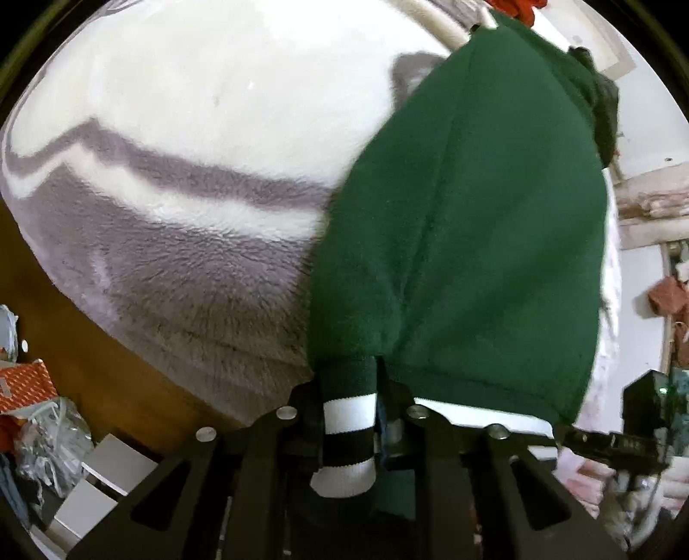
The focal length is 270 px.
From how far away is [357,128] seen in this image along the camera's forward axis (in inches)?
4.58

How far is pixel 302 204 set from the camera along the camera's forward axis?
109 mm

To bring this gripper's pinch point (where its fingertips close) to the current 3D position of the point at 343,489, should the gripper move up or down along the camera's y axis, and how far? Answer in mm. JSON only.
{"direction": "down", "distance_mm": 33}

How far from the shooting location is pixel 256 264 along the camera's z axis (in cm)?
10.5

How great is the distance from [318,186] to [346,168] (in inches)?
0.69

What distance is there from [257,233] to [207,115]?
67mm

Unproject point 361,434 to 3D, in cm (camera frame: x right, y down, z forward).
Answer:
(0.6, 4.8, 8.1)

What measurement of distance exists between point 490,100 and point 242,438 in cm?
20.5

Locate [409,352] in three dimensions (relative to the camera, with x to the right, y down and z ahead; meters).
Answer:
(0.031, 0.028, 0.122)

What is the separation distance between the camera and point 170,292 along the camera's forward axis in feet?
0.308

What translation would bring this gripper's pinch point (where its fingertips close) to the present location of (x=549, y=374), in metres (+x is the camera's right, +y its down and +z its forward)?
(0.140, 0.021, 0.003)

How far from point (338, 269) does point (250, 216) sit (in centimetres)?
4.4

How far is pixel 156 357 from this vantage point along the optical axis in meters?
0.094

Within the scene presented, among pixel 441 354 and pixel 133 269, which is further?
pixel 441 354

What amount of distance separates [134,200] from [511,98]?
0.217 m

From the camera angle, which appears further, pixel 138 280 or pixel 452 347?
pixel 452 347

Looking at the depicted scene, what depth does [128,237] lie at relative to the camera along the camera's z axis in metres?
0.086

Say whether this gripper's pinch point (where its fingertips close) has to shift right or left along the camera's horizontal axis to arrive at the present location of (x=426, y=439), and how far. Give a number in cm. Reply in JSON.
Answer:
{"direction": "right", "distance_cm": 2.4}

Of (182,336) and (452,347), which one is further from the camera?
(452,347)

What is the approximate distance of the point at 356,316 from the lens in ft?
0.348

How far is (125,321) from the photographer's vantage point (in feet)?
0.288

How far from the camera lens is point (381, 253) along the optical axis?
0.111 m

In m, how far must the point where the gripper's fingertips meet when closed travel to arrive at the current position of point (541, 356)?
0.128

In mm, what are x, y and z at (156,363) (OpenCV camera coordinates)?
(-85, 32, 94)

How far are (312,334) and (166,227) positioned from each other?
0.259 ft
